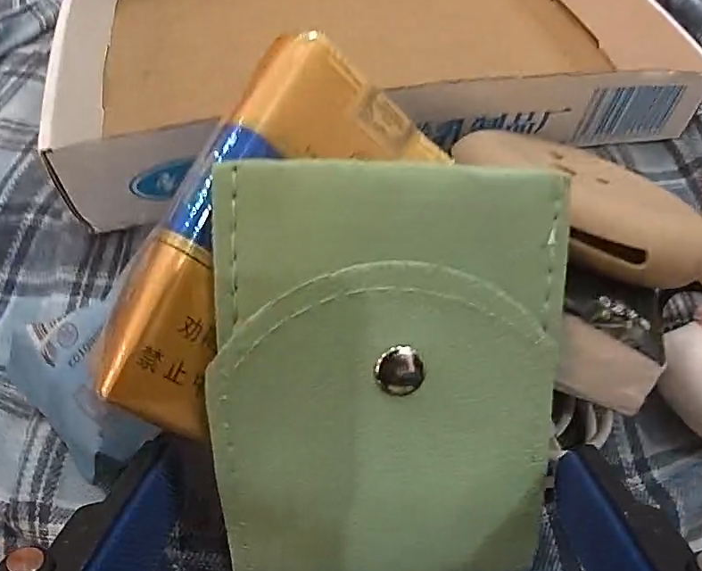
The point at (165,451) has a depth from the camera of 10.5 centimetres.
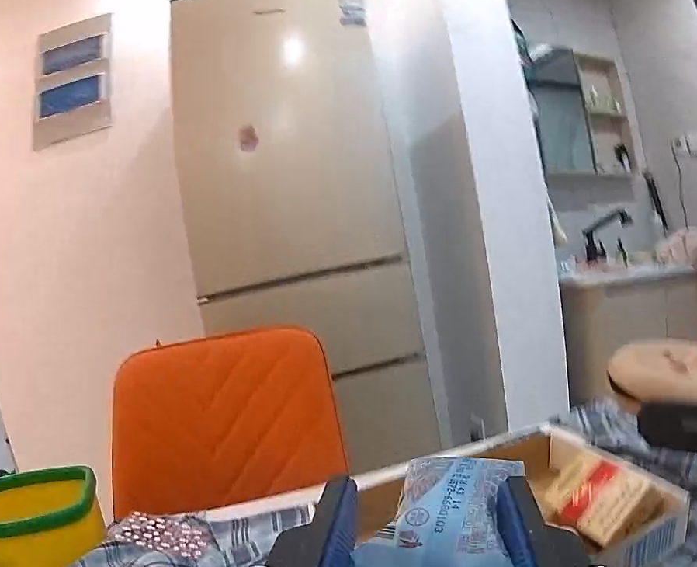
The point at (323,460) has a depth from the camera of 52.9 centimetres.
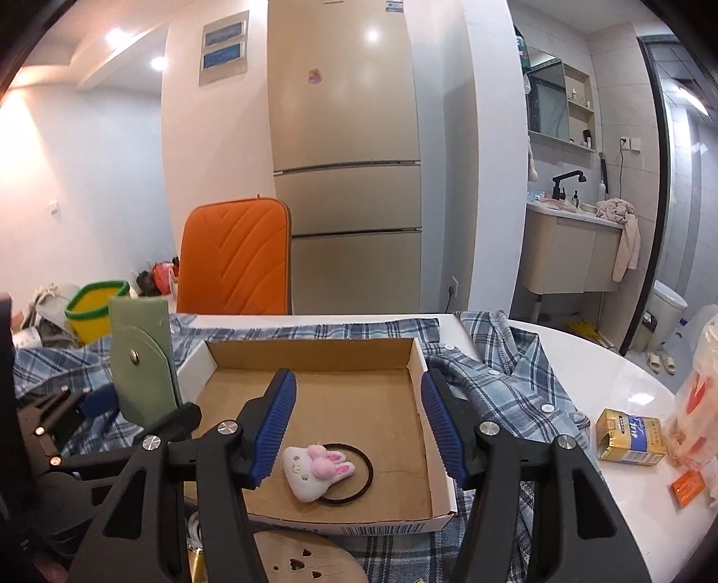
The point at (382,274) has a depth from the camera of 104.9 centimetres.
